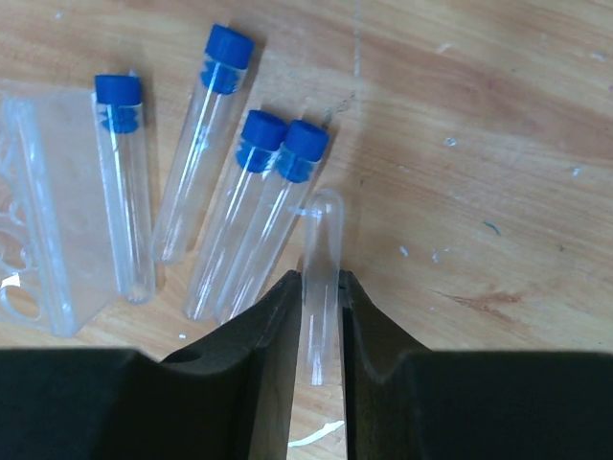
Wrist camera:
sensor-to-pixel (282, 142) distance: 12.9 cm
pixel (111, 210) camera range: 15.3 cm
pixel (331, 340)/pixel (607, 31) farther from lens: pixel (331, 340)
depth at pixel (311, 347): 16.3 cm
est. distance pixel (311, 347) to pixel (250, 228): 5.4 cm
